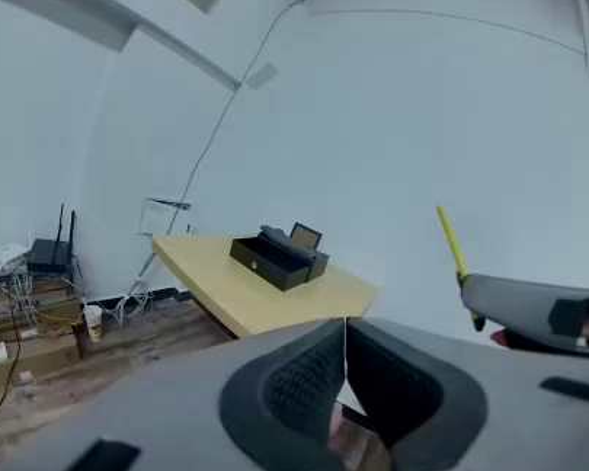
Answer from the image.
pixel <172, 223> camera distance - 1.21 meters.
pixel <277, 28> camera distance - 1.04 meters.
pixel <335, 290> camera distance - 0.74 meters.
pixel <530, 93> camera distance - 0.46 meters.
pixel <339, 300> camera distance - 0.67 meters.
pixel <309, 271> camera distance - 0.71 meters.
